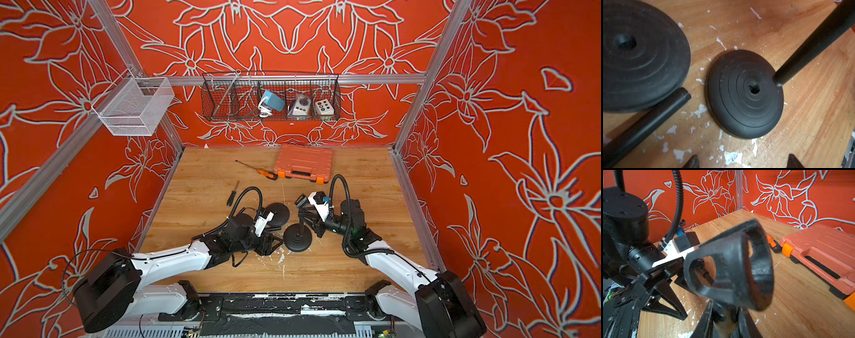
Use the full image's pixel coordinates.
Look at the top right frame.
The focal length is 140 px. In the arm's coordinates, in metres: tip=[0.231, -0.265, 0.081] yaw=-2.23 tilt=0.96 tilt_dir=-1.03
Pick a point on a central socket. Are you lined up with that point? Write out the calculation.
Central socket: at (754, 88)
Where the gripper would land if lowered vertically: (716, 155)
Gap right in the picture ~ 0.044 m
Gap up in the picture ~ 0.077 m
Picture right, in the arm's axes = (cos(yaw), sin(yaw)) = (cos(-2.23), sin(-2.23)) = (-0.612, -0.790)
Picture up, in the arm's axes = (-sin(yaw), cos(yaw)) = (0.790, -0.612)
Move = gap right * picture right + gap up * picture up = 0.044 * (-0.612, -0.790) + 0.077 * (0.790, -0.612) = (0.034, -0.082) m
New position = tip + move = (0.231, -0.265) + (0.034, -0.082) = (0.265, -0.347) m
Length of the move = sqrt(0.034**2 + (-0.082)**2) = 0.089 m
Lined up (within 0.02 m)? 0.089 >= 0.02, so no
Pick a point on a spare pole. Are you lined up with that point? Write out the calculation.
Spare pole: at (631, 132)
Where the gripper would land if lowered vertically: (716, 155)
Gap right in the picture ~ -0.077 m
Gap up in the picture ~ 0.018 m
Picture right, in the arm's axes = (cos(yaw), sin(yaw)) = (cos(-2.23), sin(-2.23)) = (-0.612, -0.790)
Picture up, in the arm's axes = (-sin(yaw), cos(yaw)) = (0.790, -0.612)
Move = gap right * picture right + gap up * picture up = -0.077 * (-0.612, -0.790) + 0.018 * (0.790, -0.612) = (0.061, 0.050) m
New position = tip + move = (0.231, -0.265) + (0.061, 0.050) = (0.292, -0.215) m
Length of the move = sqrt(0.061**2 + 0.050**2) = 0.079 m
Lined up (within 0.02 m)? 0.079 >= 0.02, so no
